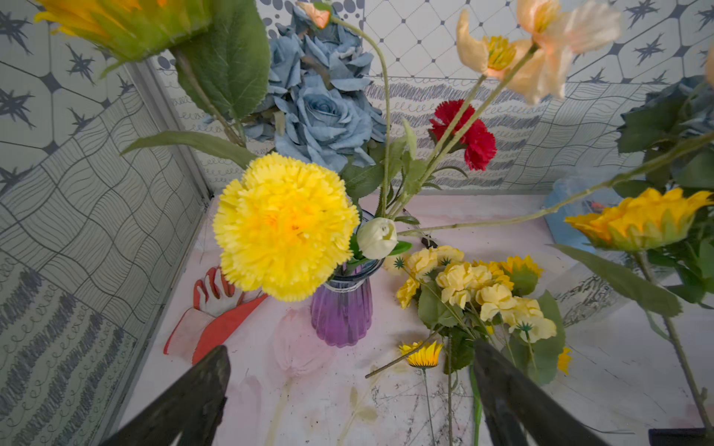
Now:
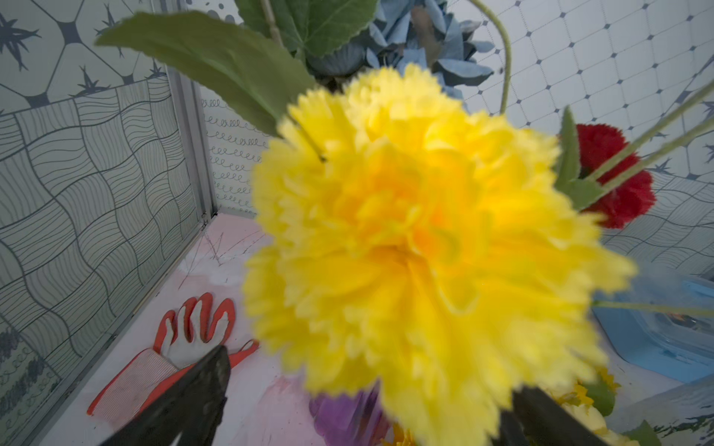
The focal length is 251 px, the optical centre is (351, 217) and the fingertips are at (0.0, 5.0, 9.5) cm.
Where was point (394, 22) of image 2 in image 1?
[289, 72]
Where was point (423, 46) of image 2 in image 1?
[318, 73]
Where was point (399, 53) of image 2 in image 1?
[301, 85]
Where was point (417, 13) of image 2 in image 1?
[305, 58]
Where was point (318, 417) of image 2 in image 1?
[318, 328]
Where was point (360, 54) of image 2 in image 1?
[271, 100]
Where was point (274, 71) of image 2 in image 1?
[216, 145]
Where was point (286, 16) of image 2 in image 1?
[216, 92]
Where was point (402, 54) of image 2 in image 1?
[305, 83]
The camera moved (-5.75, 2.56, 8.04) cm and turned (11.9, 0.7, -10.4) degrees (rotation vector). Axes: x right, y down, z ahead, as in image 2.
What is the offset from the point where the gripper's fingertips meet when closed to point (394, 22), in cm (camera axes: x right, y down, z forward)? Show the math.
In image 1: (289, 72)
Lens distortion: small
Corrected for the turn = (289, 72) rotated by (-11.9, -0.7, 10.4) degrees = (312, 126)
Shift in y = 126 - 22 = 104 px
Pixels from centre = 126 - 217 = -91 px
Depth = (focal length * move down - pixels from centre * move ahead) / shift = (251 * 2.56 - (-91) * 8.04) / 104 = (642.56 - (-731.64)) / 104 = 1374.2 / 104 = 13.2 cm
Right of the camera ~ 2.3 cm
Down from the camera ~ -9.6 cm
From the fingertips = (right, down, depth) - fingertips = (2.3, -9.6, 13.2) - (0.0, 5.0, 9.5) = (2.3, -14.6, 3.7) cm
Between the fingers? no
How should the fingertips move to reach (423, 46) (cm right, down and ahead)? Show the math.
In image 1: (318, 73)
Lens distortion: small
Corrected for the turn = (318, 73) rotated by (-11.9, -0.7, 10.4) degrees = (338, 132)
Shift in y = 132 - 46 = 86 px
Pixels from centre = 132 - 217 = -85 px
Depth = (focal length * move down - pixels from centre * move ahead) / shift = (251 * 2.56 - (-85) * 8.04) / 86 = (642.56 - (-683.4)) / 86 = 1325.96 / 86 = 15.4 cm
Right of the camera ~ 4.4 cm
Down from the camera ~ -9.8 cm
From the fingertips = (right, down, depth) - fingertips = (4.4, -9.8, 15.4) - (0.0, 5.0, 9.5) = (4.4, -14.8, 5.9) cm
Between the fingers? no
